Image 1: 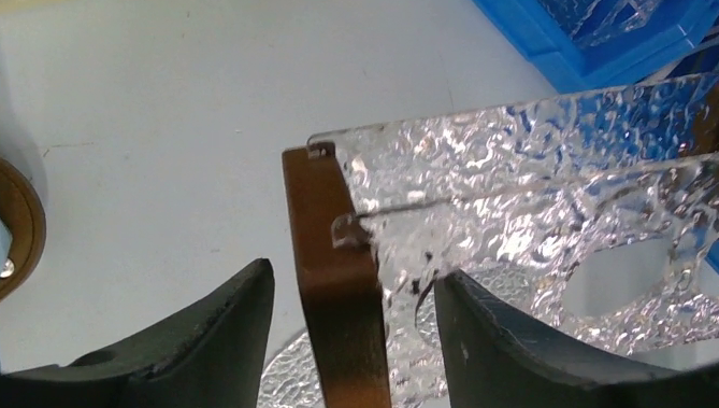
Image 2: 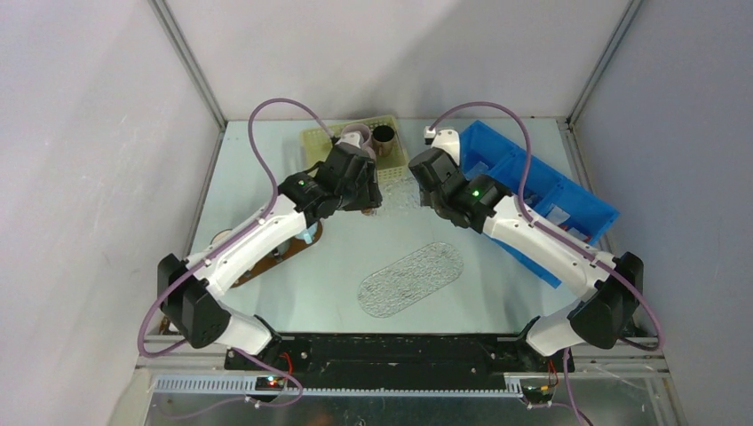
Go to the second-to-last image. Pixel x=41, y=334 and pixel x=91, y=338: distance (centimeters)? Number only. 3.0
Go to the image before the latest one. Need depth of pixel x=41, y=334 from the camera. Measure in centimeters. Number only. 29.8
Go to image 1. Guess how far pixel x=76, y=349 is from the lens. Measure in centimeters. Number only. 30.5
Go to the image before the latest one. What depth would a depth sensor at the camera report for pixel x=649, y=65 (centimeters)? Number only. 32.2
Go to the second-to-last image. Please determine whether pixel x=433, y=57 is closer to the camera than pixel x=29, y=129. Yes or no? no
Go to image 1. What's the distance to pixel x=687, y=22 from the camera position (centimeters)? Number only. 30.0
